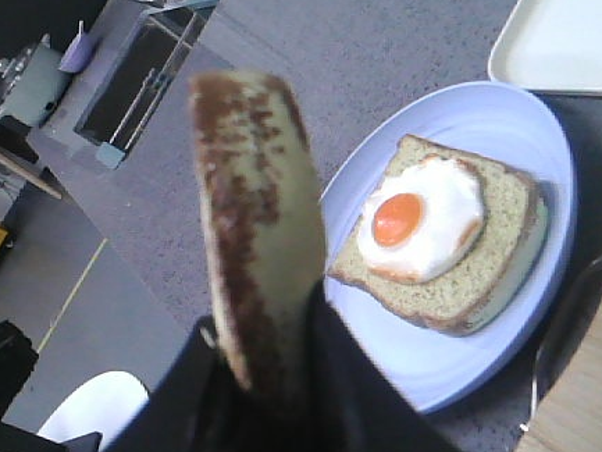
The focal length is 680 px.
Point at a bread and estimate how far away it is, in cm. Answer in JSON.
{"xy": [259, 187], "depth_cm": 10.0}
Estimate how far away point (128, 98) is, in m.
1.351
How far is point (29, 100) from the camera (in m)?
2.008
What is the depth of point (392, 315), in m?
0.436
